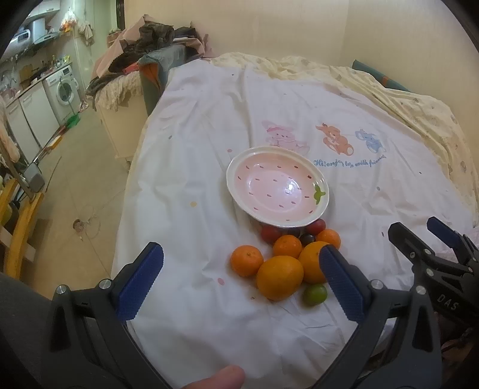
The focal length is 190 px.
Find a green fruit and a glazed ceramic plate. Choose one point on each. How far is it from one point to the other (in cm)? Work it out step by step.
Green fruit: pixel (315, 295), depth ≈ 19.8 cm
Glazed ceramic plate: pixel (271, 182), depth ≈ 36.5 cm
Gap across the image ≈ 15.5 cm
Depth gap = 36.5 − 19.8 = 16.7 cm
Distance = √(gap across the image² + depth gap²) = √(15.5² + 16.7²) = 22.8 cm
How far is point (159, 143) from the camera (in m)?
0.375
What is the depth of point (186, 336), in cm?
16.0
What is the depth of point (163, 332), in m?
0.160
